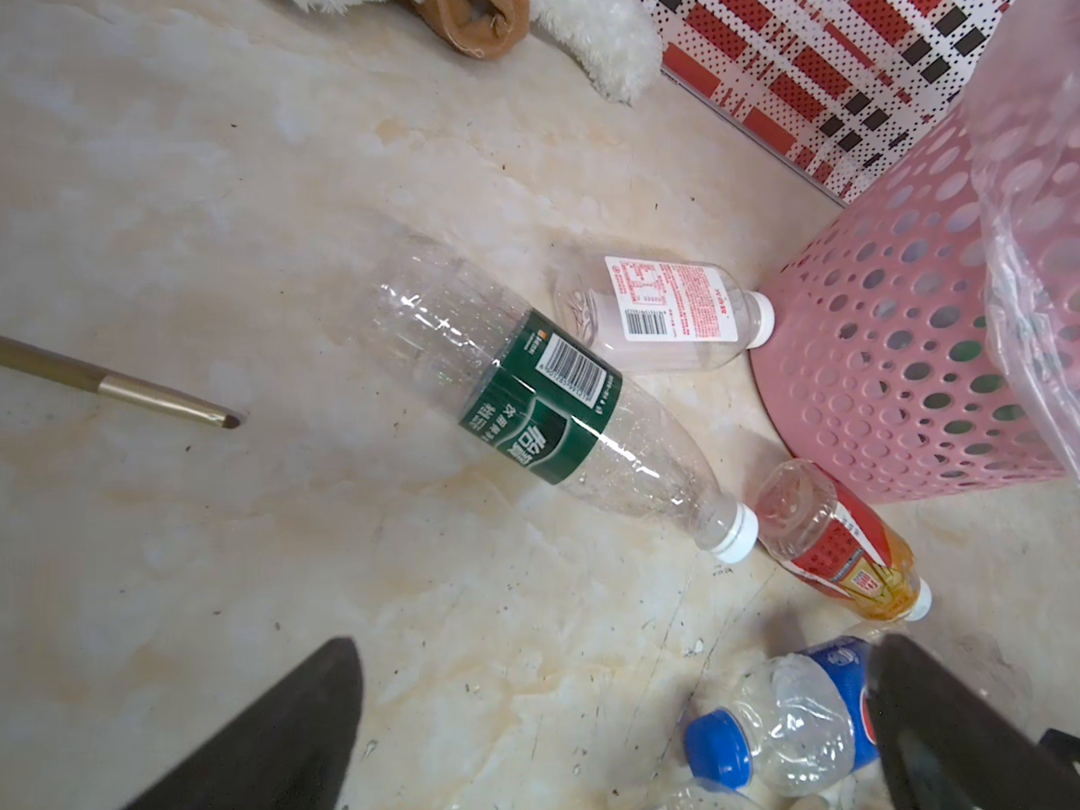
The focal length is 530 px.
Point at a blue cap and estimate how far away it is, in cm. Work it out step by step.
Location: (717, 752)
Edge pixels: (690, 764), (745, 742)
Apparent size = sqrt((745 - 690)^2 + (764 - 742)^2) = 59 px
Actual size: about 2.9 cm
Depth = focal length * actual size / apparent size = 530 * 2.9 / 59 = 26.1 cm
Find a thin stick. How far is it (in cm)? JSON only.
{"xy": [79, 372], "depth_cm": 19.3}
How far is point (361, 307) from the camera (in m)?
0.262
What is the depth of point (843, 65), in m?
0.536
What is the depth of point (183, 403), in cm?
20.6
